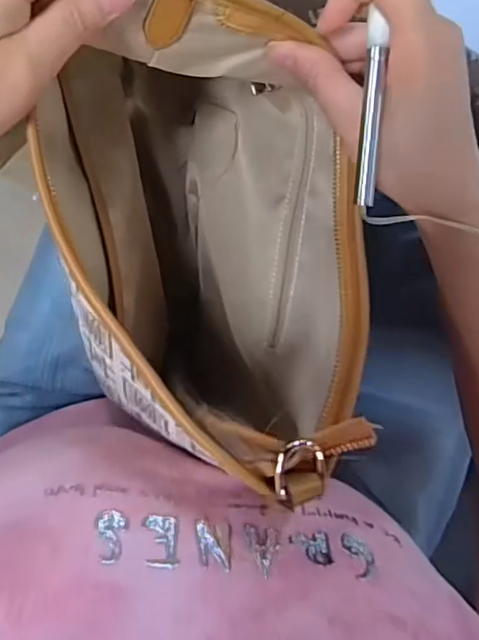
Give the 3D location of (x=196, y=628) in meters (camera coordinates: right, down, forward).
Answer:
(-0.016, 0.101, 0.227)

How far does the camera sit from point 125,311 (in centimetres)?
31.5

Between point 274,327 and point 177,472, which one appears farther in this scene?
point 274,327

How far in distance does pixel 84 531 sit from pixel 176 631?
1.91 inches

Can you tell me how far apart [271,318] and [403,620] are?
6.03 inches

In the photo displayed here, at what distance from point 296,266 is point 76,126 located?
151 mm

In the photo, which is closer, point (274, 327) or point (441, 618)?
point (441, 618)

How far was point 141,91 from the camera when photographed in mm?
378

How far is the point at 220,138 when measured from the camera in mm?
379

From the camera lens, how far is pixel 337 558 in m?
0.268

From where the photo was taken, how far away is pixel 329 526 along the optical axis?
284mm

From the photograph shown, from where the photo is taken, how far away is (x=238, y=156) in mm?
370

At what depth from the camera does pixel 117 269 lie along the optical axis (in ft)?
0.997

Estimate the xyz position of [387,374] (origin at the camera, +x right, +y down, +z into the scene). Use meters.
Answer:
(0.110, 0.031, 0.443)

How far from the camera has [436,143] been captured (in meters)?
0.244

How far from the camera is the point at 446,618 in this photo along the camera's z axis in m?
0.275

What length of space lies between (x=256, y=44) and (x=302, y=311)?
0.151m

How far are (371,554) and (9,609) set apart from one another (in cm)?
15.1

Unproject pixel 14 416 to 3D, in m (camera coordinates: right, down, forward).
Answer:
(-0.173, 0.065, 0.445)

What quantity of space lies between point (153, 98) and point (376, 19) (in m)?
0.214
